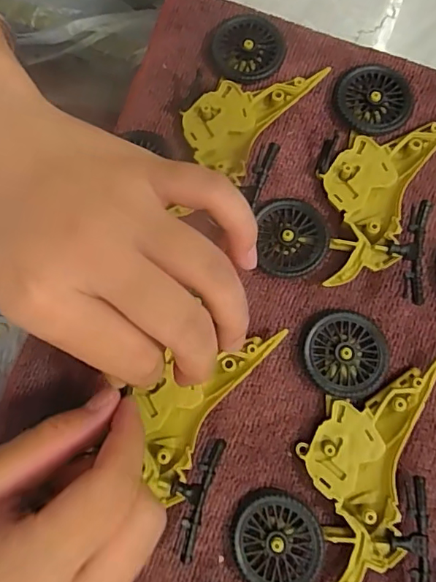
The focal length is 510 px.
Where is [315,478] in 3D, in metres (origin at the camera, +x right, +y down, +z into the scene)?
(0.041, 0.079, 0.231)

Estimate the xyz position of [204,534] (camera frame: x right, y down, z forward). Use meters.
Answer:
(-0.006, 0.104, 0.237)

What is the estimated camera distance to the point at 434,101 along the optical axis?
0.25 metres

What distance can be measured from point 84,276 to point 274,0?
20.2cm

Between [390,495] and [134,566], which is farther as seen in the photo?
[390,495]

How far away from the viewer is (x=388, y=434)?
233 mm

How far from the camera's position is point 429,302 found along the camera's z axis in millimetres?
243

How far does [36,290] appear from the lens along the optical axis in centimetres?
15.0

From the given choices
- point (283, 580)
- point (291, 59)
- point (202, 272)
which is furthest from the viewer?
point (291, 59)

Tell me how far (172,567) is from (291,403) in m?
0.09

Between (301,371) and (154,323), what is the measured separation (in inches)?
4.08

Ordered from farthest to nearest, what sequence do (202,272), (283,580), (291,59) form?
1. (291,59)
2. (283,580)
3. (202,272)

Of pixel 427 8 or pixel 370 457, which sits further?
pixel 427 8

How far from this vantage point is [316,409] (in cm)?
24.1

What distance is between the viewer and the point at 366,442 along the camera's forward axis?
232 millimetres

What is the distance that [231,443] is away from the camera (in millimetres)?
239

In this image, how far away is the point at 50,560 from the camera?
15.1 cm

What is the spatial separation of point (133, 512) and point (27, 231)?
96 mm

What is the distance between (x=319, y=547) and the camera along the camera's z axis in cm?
22.7

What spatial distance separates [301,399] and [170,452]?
0.06 meters

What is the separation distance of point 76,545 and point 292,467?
10.9 cm

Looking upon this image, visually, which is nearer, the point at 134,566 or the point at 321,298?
the point at 134,566

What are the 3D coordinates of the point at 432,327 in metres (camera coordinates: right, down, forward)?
(0.100, 0.016, 0.243)
